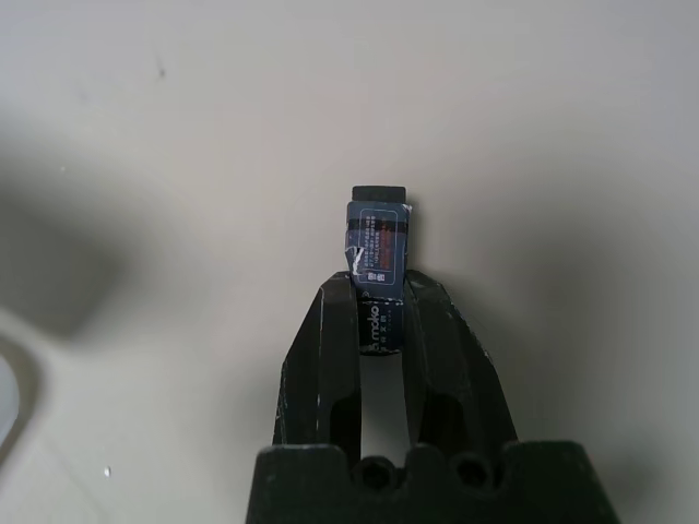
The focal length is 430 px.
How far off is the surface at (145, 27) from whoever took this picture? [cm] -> Around 13.6 centimeters.
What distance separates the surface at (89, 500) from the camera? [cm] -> Around 11.4 centimeters.
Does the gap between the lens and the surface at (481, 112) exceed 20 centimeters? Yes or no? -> No.
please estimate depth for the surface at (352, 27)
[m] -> Around 0.130 meters.
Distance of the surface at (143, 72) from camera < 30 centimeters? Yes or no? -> Yes.
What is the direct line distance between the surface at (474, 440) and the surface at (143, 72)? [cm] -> Around 13.7 centimeters.
